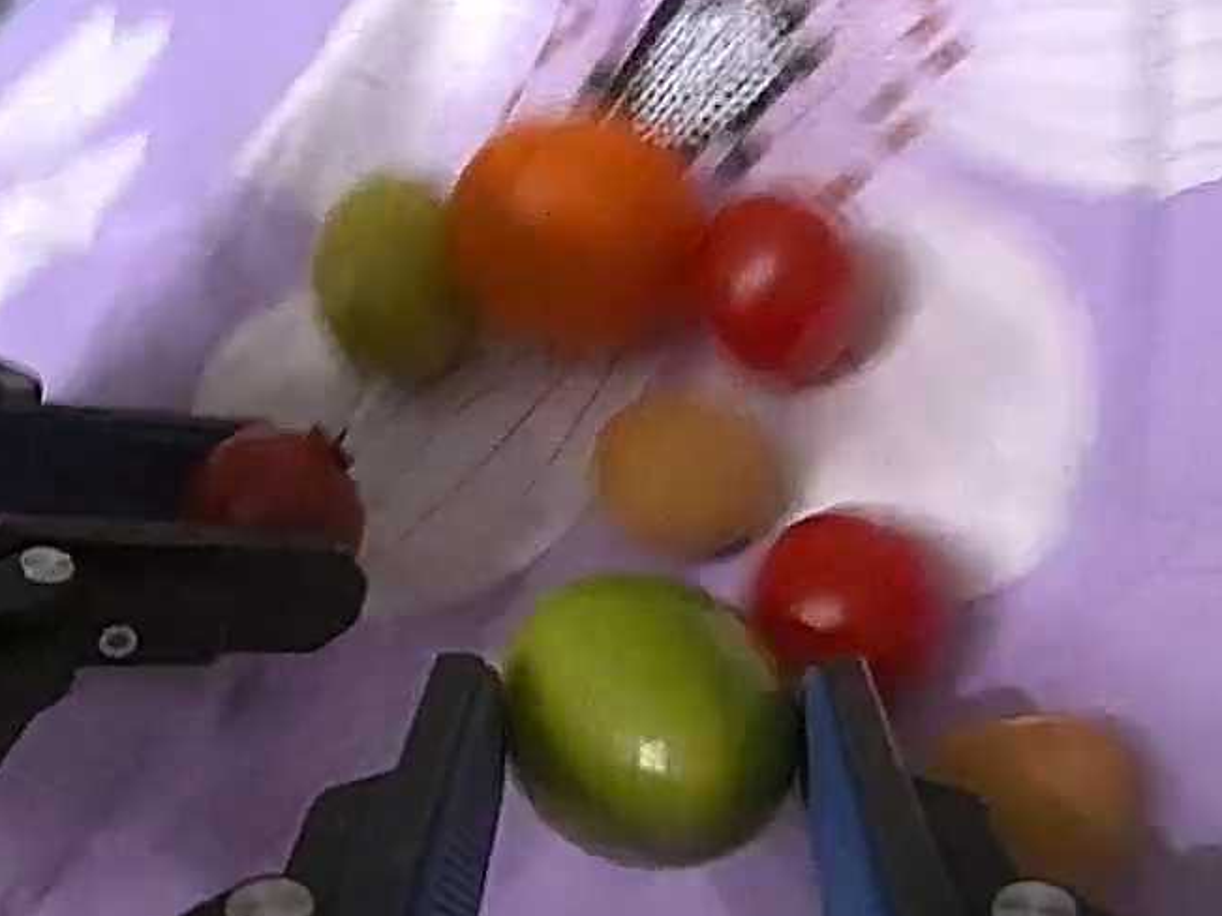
Q1. Is the red tomato at (774, 271) less broad than 0.014m?
A1. no

Q2. What camera-frame translation would place the green fruit at (650, 719) exactly where the red tomato at (774, 271) is (left/right, up/down, forward/back)? (Unit: metres) Use signs: + is right and up and forward.
A2. +0.019, +0.053, +0.073

